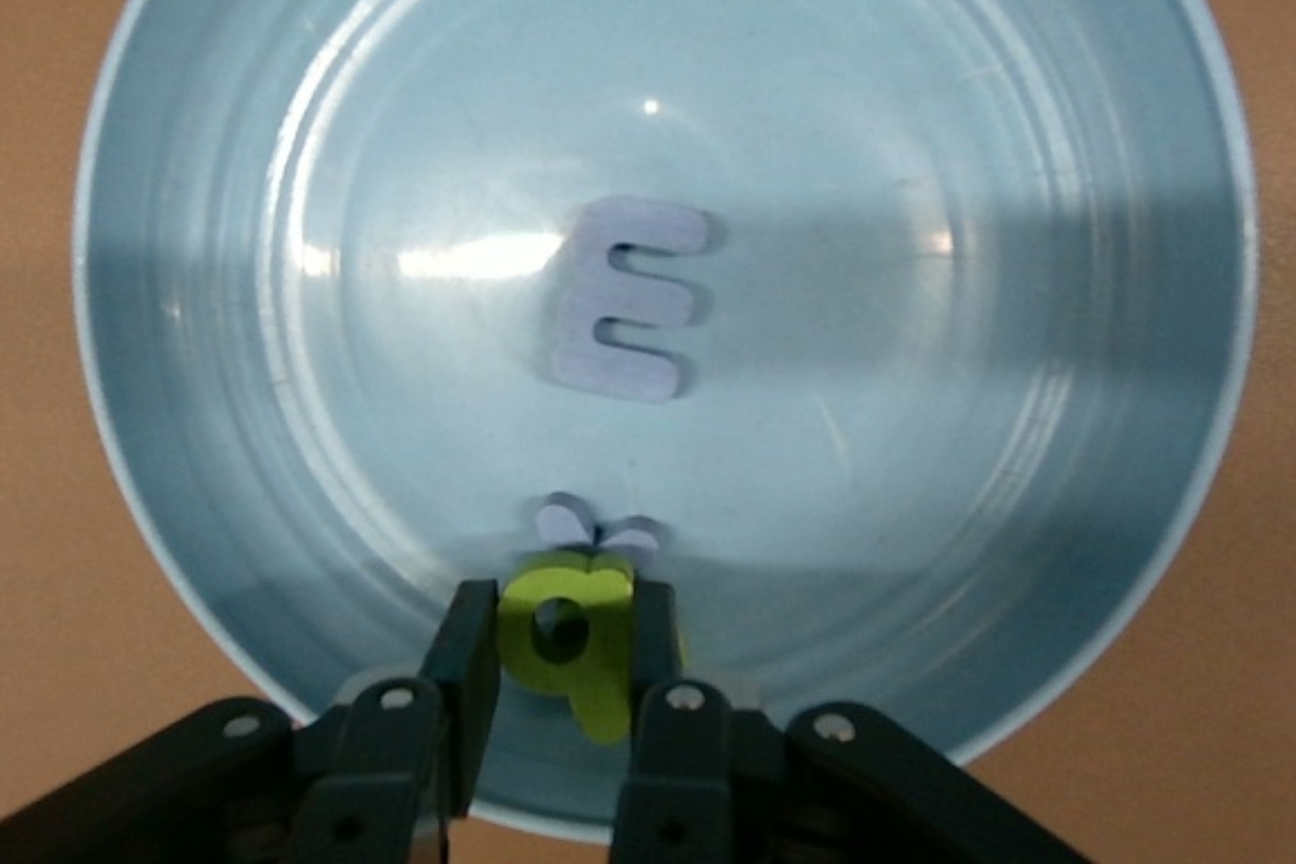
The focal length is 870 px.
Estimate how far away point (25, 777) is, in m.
0.19
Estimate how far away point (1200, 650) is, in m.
0.17
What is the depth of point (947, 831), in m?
0.09
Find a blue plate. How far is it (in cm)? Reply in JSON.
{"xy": [229, 462], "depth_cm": 16.8}
